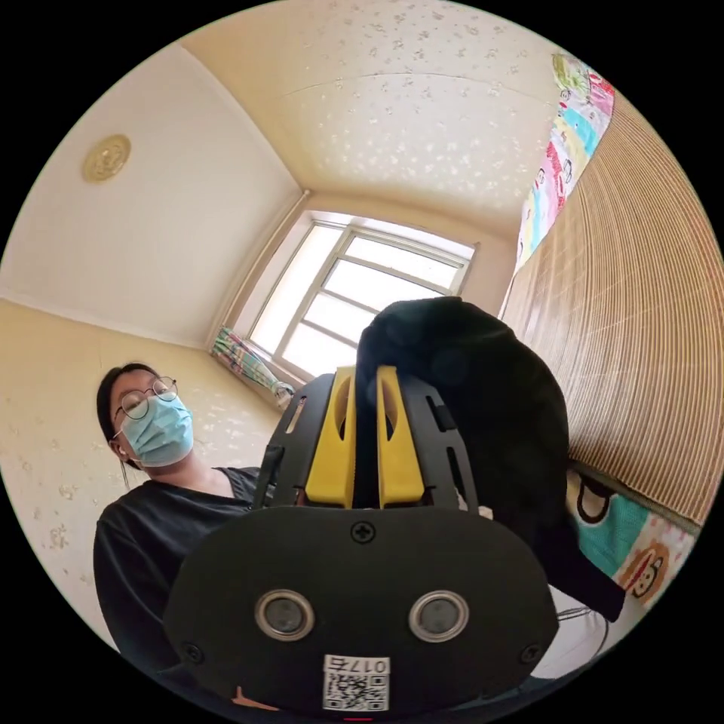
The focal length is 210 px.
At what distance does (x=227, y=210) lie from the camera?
157.9 centimetres

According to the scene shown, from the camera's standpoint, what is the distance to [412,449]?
0.071 meters

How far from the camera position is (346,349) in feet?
6.944

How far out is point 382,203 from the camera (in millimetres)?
1961

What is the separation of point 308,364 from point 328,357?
24.7cm

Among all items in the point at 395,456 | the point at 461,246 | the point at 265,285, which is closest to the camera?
the point at 395,456

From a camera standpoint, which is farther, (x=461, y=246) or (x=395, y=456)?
(x=461, y=246)

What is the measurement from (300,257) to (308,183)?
100.3cm

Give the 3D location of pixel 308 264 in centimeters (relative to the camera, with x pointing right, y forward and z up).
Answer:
(-66.3, 238.3, 129.0)

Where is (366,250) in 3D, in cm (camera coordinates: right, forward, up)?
(5.9, 222.6, 136.2)

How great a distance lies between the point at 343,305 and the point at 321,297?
0.302m

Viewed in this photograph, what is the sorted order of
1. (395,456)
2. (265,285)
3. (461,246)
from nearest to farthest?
(395,456)
(461,246)
(265,285)

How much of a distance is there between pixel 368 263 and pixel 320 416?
2408 millimetres

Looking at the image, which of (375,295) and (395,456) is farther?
(375,295)

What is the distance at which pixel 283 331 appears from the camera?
236.5 cm

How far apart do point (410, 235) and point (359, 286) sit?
798mm

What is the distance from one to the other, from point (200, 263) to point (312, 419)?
257.1cm

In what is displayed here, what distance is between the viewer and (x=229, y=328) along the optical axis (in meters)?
2.214

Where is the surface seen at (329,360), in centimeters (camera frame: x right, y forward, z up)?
(-32.7, 215.1, 8.4)

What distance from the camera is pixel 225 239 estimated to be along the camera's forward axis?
176.9cm

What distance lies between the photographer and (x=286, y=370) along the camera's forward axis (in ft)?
7.189

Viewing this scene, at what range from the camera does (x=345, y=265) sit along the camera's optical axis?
2266 mm
